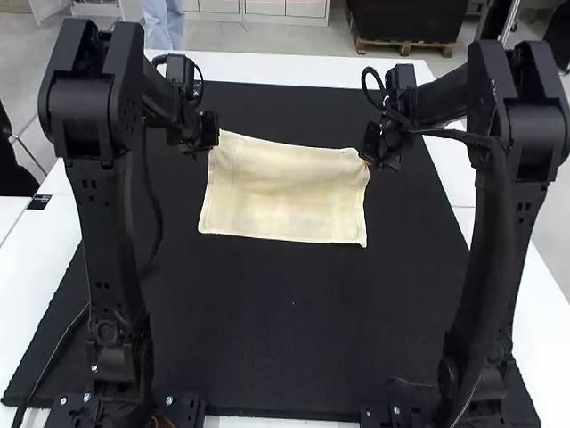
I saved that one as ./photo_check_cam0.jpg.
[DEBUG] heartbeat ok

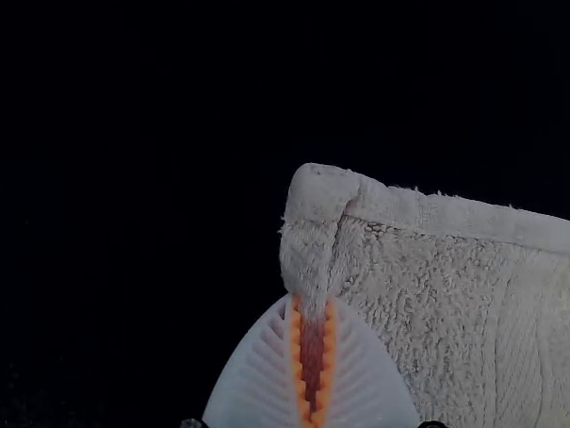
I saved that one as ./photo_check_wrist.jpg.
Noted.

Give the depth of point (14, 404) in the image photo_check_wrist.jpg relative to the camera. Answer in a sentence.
The distance between the lens and point (14, 404) in the image photo_check_wrist.jpg is 169mm.

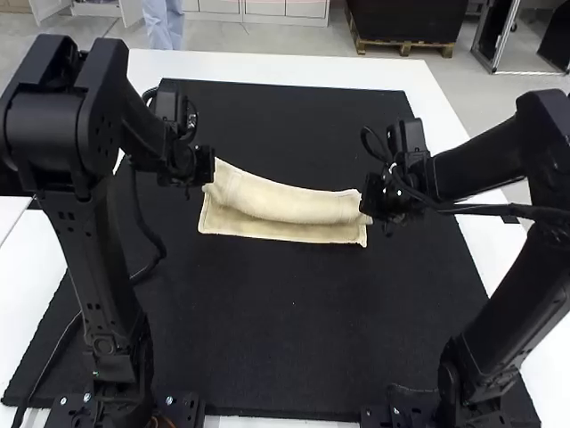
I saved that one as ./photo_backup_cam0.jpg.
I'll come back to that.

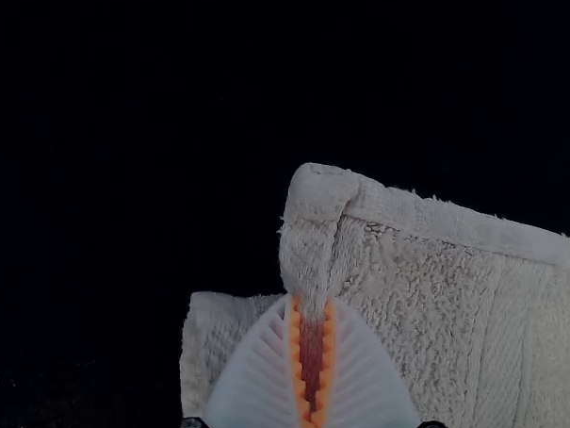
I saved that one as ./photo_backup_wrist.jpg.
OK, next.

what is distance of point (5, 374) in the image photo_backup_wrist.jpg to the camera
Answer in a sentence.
Point (5, 374) in the image photo_backup_wrist.jpg has a depth from the camera of 166mm.

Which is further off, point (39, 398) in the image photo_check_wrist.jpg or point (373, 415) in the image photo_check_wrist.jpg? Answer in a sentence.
Of point (39, 398) in the image photo_check_wrist.jpg and point (373, 415) in the image photo_check_wrist.jpg, the more distant from the viewpoint is point (39, 398) in the image photo_check_wrist.jpg.

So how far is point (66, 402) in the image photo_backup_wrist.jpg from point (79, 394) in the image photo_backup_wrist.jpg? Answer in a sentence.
Point (79, 394) in the image photo_backup_wrist.jpg lies at a distance from point (66, 402) in the image photo_backup_wrist.jpg of about 7mm.

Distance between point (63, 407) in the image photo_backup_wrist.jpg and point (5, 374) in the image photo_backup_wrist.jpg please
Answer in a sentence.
The segment joining point (63, 407) in the image photo_backup_wrist.jpg and point (5, 374) in the image photo_backup_wrist.jpg has a length of 29mm.

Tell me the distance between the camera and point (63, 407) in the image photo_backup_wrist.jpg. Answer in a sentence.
The distance from the camera to point (63, 407) in the image photo_backup_wrist.jpg is 166mm.

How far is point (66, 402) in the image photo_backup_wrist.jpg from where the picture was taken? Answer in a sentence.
Point (66, 402) in the image photo_backup_wrist.jpg appears at a camera distance of 167mm.

